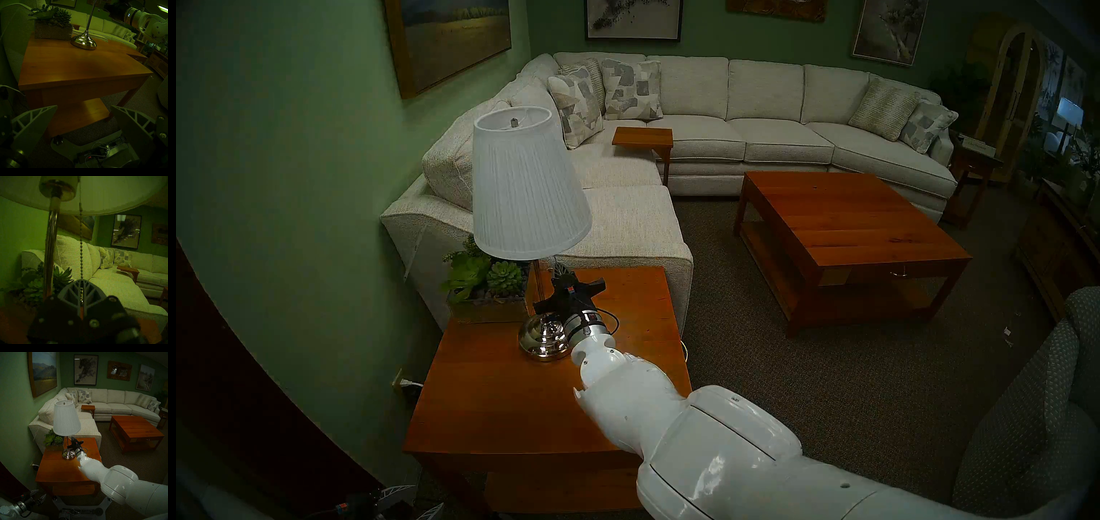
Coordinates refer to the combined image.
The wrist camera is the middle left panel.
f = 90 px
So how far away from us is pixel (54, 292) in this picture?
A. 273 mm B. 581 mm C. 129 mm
A.
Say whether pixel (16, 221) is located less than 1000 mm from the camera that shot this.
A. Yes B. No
A.
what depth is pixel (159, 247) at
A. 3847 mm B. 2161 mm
B.
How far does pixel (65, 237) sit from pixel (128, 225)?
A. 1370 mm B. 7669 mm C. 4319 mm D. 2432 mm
D.
